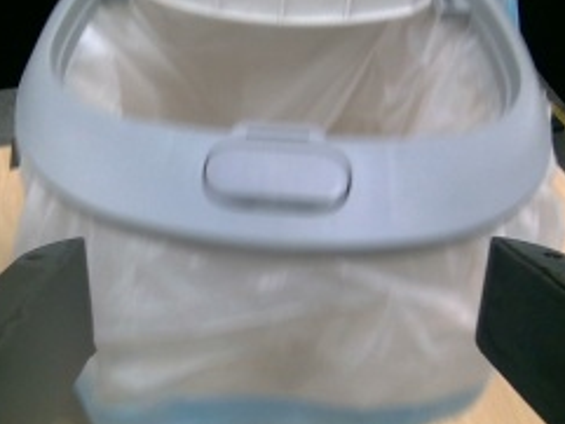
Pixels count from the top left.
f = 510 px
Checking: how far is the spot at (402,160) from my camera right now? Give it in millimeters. Approximately 150 mm
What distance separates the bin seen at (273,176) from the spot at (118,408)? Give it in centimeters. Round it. Approximately 11 cm
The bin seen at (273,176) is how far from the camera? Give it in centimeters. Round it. Approximately 14 cm
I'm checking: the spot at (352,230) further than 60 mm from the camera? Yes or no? Yes
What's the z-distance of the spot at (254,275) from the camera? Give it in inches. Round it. Approximately 6 in
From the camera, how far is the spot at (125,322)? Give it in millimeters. Approximately 151 mm
